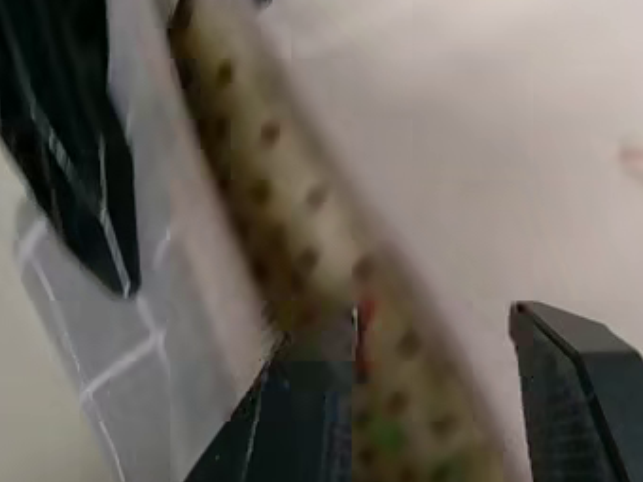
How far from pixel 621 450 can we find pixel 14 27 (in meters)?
0.122

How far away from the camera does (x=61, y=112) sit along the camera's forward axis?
0.441 feet

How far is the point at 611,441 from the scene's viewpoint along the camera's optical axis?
6.4cm

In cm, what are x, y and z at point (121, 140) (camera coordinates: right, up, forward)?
(-3.4, 1.7, 13.5)

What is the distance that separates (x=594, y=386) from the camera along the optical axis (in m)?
0.070

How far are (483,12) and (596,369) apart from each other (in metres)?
0.242

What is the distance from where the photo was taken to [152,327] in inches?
5.16

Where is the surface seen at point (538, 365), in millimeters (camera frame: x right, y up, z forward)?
(25, -15, 85)

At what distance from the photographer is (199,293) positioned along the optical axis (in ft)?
0.392

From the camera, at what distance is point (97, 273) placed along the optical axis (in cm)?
13.5

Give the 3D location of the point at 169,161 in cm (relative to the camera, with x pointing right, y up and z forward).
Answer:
(-2.5, 1.3, 12.7)

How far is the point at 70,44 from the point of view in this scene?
0.138 meters

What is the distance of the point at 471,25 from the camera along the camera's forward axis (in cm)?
28.4

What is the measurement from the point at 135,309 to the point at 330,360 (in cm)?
6.4

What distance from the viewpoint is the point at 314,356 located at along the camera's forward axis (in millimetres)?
80

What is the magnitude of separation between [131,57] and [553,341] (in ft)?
0.301

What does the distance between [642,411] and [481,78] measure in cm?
22.3
